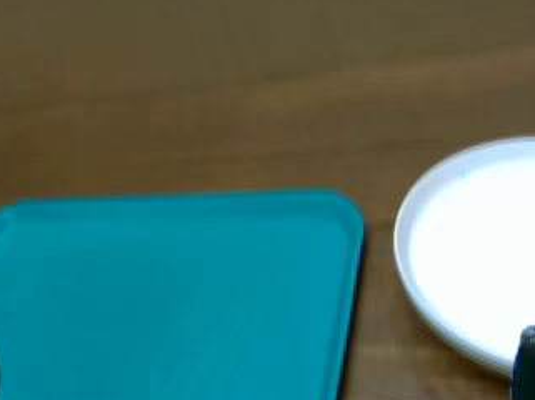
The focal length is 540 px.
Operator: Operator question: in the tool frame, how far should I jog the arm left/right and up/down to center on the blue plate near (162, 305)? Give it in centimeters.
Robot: left 7.2 cm, down 21.2 cm
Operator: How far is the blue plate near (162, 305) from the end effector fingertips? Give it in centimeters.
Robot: approximately 34.7 cm
